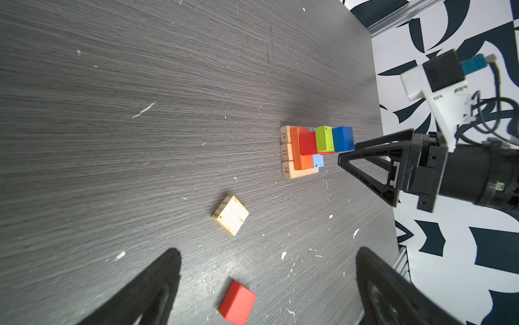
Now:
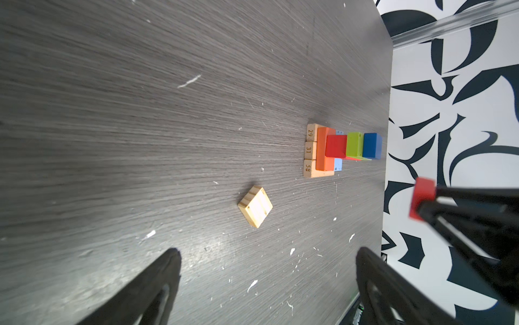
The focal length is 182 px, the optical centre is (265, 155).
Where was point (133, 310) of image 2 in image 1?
on the gripper
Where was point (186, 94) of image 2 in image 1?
[141, 122]
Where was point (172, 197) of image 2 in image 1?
[138, 217]
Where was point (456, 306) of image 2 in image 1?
[491, 292]
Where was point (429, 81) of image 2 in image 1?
[414, 61]
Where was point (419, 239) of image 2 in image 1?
[436, 224]
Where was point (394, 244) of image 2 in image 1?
[411, 234]
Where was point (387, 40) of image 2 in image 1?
[362, 31]
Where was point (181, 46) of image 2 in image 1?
[131, 81]
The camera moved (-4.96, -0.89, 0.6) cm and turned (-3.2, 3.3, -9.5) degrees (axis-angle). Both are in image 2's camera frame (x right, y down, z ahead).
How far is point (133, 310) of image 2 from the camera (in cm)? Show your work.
In image 1: it moves with the camera, so can't triangulate
Estimated depth ~ 6.4 cm
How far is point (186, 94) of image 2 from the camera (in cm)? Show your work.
In image 1: (141, 122)
Lens distortion: small
Corrected for the turn = (141, 122) rotated by (3.2, -3.3, 9.5) degrees = (132, 88)
Disparity in x = 132 - 186 = -54 px
Pixels from centre = 132 - 265 = -133 px
Depth = (focal length * move right - pixels from centre * move ahead) / disparity = (182 * (-4.96) - (-133) * 0.6) / (-54) = (-902.72 - (-79.8)) / (-54) = -822.92 / (-54) = 15.2 cm
